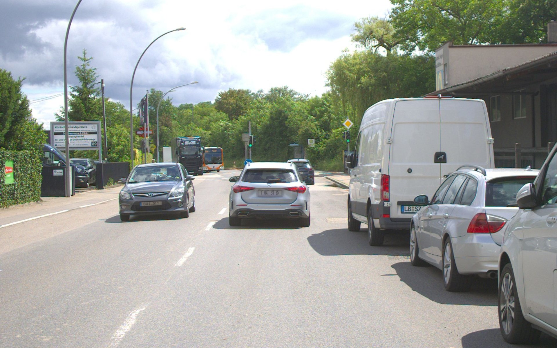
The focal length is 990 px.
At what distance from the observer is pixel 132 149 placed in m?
64.5

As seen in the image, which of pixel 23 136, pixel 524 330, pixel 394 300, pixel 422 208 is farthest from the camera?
pixel 23 136

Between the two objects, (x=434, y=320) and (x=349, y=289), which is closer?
(x=434, y=320)

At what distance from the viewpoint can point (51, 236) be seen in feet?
67.0

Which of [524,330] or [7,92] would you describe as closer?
[524,330]

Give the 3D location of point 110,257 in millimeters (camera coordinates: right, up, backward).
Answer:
(-2553, -1321, -15288)

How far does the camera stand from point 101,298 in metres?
10.8

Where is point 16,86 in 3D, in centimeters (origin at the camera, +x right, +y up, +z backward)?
(-851, 274, -3255)

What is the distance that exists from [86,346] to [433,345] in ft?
9.26

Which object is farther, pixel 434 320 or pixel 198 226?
pixel 198 226

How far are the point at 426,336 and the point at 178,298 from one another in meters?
3.16

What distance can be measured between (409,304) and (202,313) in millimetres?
2188

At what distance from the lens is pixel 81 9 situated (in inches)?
1651

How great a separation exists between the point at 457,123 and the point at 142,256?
5500 millimetres

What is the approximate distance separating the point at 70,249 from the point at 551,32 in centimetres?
5825

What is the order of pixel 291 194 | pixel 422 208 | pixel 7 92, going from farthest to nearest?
1. pixel 7 92
2. pixel 291 194
3. pixel 422 208

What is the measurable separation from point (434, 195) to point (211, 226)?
7035 mm

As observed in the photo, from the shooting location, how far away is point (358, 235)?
771 inches

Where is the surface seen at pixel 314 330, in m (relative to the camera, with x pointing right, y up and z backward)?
(0.33, -1.40, -8.72)

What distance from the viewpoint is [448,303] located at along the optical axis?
10.6 metres

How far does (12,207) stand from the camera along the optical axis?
3200 cm

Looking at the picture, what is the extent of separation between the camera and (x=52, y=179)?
3775 cm

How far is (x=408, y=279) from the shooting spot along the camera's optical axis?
12465mm
